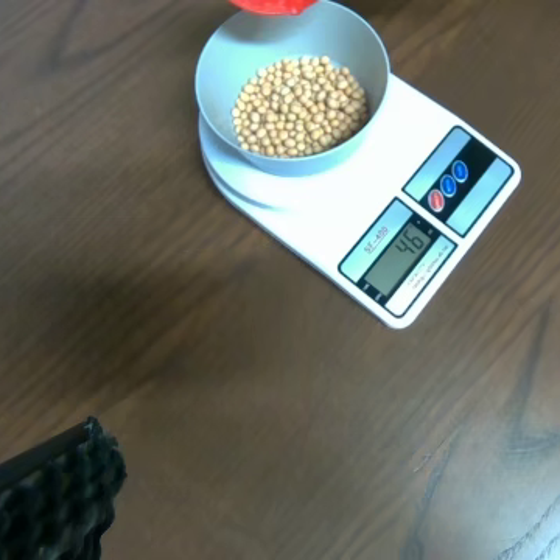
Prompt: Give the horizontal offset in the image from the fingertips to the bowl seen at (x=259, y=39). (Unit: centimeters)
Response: 6.4 cm to the left

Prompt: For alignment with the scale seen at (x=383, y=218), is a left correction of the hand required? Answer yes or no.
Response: No

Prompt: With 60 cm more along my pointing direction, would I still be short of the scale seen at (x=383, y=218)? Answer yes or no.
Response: No

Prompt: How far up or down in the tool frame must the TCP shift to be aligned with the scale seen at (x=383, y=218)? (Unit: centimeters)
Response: 4.3 cm down

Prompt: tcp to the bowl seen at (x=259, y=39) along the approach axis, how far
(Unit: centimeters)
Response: About 30.4 cm

